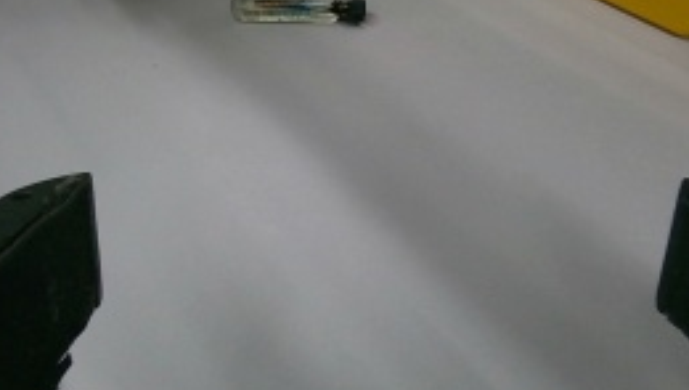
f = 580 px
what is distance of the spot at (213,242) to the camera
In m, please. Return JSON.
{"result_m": 0.165}
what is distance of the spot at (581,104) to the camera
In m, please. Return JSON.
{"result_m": 0.182}
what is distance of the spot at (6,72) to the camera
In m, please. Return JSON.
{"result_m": 0.218}
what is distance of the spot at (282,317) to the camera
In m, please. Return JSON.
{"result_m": 0.151}
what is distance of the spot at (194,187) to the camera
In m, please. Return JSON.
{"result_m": 0.177}
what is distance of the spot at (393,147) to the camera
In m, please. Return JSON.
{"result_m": 0.179}
